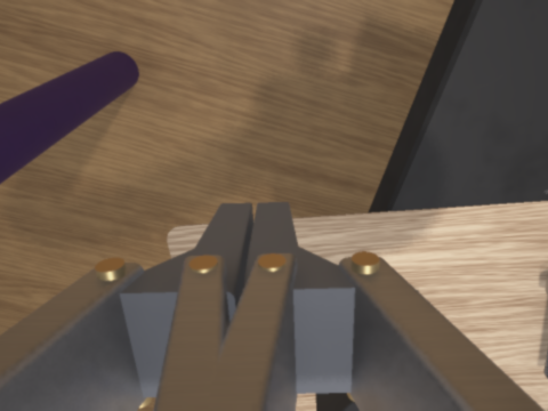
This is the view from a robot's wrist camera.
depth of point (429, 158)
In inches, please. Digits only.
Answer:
8.0
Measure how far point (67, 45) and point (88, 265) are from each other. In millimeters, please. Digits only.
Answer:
644
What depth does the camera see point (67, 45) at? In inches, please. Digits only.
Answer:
42.1
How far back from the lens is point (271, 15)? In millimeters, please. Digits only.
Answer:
1013
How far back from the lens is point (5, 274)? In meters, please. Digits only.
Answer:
1.407
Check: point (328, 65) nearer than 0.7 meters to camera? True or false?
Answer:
False
